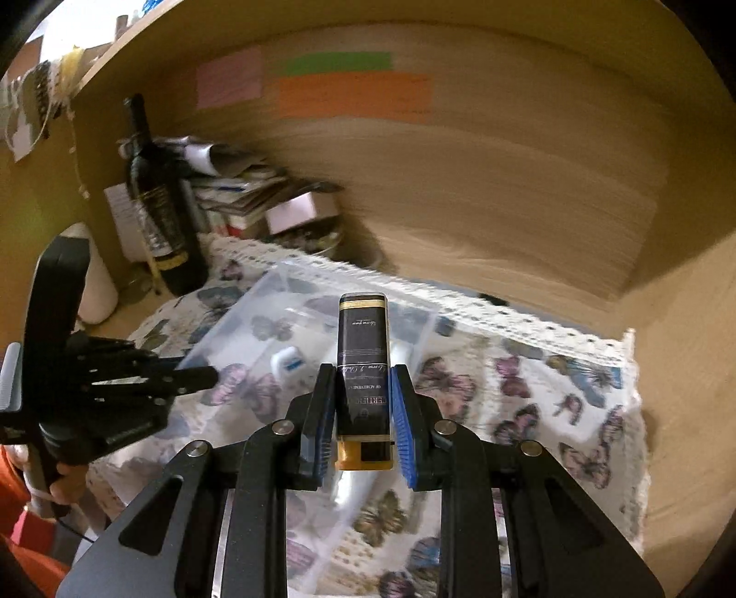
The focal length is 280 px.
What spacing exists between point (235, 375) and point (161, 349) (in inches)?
4.40

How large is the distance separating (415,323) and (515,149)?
0.765 ft

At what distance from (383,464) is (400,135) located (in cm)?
33.1

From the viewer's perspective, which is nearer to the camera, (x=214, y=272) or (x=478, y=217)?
(x=478, y=217)

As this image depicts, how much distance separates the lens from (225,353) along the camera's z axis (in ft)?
0.894

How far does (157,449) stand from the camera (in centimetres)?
18.7

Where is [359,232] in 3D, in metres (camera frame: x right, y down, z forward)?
(-0.001, -0.107, 0.402)

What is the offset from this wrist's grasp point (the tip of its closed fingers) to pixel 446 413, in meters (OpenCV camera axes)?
(0.077, 0.061, 0.107)

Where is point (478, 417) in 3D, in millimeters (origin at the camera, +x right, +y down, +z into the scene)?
(108, 103, 232)

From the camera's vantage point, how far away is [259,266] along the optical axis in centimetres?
35.1

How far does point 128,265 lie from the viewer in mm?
378

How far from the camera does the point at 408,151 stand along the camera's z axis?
30.4 centimetres

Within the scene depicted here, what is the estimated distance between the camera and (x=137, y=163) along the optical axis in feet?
0.759

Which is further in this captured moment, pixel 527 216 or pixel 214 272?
pixel 214 272

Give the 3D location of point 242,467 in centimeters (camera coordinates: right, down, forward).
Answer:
(-3.0, 4.1, 6.0)

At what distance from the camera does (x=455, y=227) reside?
343 millimetres

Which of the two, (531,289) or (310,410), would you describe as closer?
(310,410)

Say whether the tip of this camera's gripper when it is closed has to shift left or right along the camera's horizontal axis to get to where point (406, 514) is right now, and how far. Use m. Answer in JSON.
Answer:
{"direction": "right", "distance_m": 0.034}

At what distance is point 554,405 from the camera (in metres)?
0.231

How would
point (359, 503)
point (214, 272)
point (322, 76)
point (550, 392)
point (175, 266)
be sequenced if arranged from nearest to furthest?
point (359, 503)
point (550, 392)
point (322, 76)
point (175, 266)
point (214, 272)

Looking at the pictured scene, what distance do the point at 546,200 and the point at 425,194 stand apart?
15.3cm

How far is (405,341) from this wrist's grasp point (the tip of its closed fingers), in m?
0.174

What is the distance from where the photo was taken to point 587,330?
0.894ft

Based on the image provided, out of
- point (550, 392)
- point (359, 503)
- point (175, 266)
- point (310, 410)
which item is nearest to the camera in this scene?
point (310, 410)

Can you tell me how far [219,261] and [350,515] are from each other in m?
0.359

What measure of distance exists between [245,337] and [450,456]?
27.1 centimetres

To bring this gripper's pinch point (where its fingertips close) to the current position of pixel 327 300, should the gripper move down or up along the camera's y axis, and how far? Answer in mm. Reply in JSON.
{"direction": "up", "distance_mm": 43}
